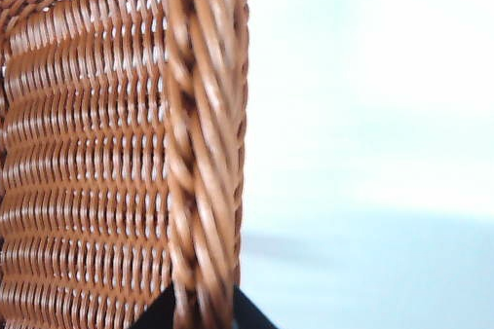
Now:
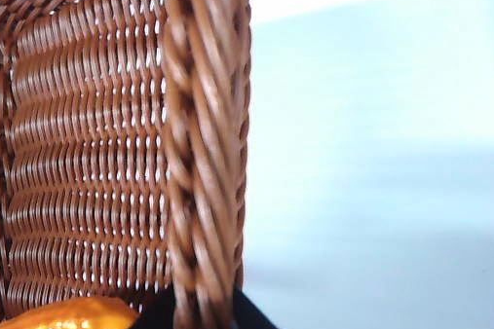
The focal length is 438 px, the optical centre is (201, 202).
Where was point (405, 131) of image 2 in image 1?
[412, 69]
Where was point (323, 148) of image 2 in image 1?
[315, 84]
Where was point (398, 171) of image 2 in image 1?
[399, 116]
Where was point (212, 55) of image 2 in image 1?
moved
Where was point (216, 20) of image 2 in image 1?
moved
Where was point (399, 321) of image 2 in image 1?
[383, 286]
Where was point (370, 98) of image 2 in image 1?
[375, 27]
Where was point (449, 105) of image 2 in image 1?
[467, 40]
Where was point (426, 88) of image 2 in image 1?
[441, 17]
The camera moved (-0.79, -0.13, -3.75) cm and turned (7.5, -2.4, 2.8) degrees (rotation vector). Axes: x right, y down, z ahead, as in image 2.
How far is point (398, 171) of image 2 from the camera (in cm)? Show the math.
In image 1: (399, 116)
Lens distortion: small
Without the rotation = (399, 116) rotated by (-7.5, 2.4, -2.8) degrees = (415, 163)
Disparity in x = 415 - 398 = 17 px
Pixels from centre = 415 - 201 = 214 px
Depth = (focal length * move right - pixels from centre * move ahead) / disparity = (438 * (-0.79) - 214 * (-3.75)) / 17 = (-346.02 - (-802.5)) / 17 = 456.48 / 17 = 26.9 cm
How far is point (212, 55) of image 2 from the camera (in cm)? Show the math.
In image 1: it moved, so can't triangulate
Depth by eye: about 9.6 cm
